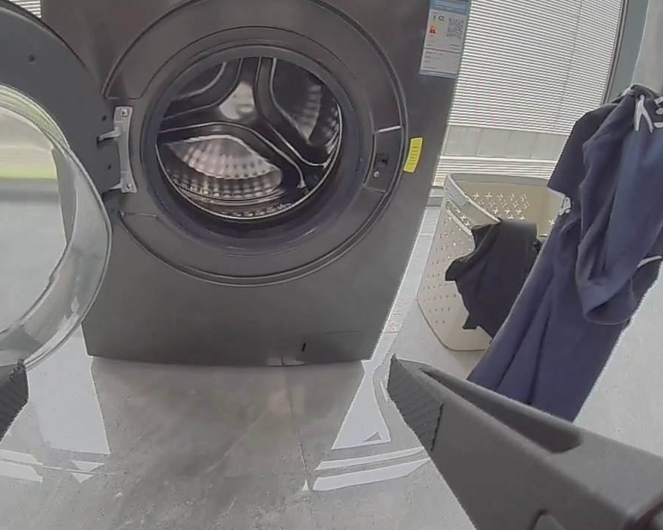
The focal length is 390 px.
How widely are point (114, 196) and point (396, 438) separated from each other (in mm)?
659

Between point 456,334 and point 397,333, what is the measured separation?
137 mm

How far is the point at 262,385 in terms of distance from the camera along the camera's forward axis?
78.0 cm

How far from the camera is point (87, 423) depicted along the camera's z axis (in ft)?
1.947

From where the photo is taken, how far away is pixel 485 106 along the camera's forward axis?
1.525 metres

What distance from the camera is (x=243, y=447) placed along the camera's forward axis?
2.174 feet

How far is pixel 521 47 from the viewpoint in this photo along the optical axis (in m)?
1.417

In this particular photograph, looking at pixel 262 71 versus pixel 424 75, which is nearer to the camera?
pixel 424 75

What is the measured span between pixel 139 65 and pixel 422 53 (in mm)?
388

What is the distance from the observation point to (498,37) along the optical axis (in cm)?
135.9

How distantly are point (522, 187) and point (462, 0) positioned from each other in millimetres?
660

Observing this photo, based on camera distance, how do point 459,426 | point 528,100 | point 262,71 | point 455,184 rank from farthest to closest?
point 528,100
point 455,184
point 262,71
point 459,426

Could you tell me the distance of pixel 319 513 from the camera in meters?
0.606

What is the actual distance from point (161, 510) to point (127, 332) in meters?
0.319

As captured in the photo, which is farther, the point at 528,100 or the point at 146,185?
the point at 528,100

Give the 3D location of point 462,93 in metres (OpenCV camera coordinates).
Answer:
(0.546, -0.635, 1.453)

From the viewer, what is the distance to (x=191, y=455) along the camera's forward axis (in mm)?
620

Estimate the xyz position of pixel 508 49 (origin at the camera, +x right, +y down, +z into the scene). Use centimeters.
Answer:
(75.9, -79.6, 140.3)

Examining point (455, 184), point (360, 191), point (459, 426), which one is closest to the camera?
point (459, 426)

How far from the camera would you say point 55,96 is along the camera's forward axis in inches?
11.80

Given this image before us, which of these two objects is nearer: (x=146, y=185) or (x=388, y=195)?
(x=146, y=185)

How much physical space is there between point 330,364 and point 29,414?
23.89 inches

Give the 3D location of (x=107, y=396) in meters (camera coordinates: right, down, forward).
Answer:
(-0.401, 0.272, 0.649)
